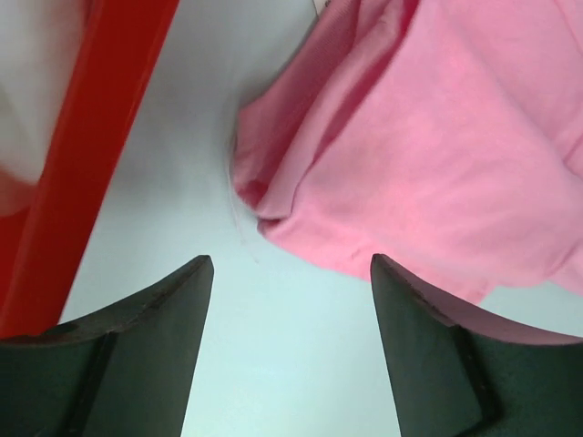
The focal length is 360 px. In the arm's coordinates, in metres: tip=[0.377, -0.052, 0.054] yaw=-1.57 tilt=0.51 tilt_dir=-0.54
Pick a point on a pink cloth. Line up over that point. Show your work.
Pink cloth: pixel (437, 155)
Where the gripper would land: (273, 228)
Offset right in the image ~ 0.084 m
Offset up in the image ~ 0.031 m
Image right, in the arm's axes = (cos(yaw), sin(yaw)) = (cos(-1.57), sin(-1.57)) = (0.001, -1.000)
Image up, in the arm's axes = (-sin(yaw), cos(yaw)) = (1.000, 0.001)
Move = offset right * image right + offset up * image up = 0.084 * (0.001, -1.000) + 0.031 * (1.000, 0.001) = (0.031, -0.084) m
New position = tip + move = (0.377, -0.052) + (0.031, -0.084) = (0.408, -0.136) m
Length of the move = sqrt(0.031**2 + (-0.084)**2) = 0.090 m
Lined up to begin with (within 0.02 m)? 0.090 >= 0.02, so no
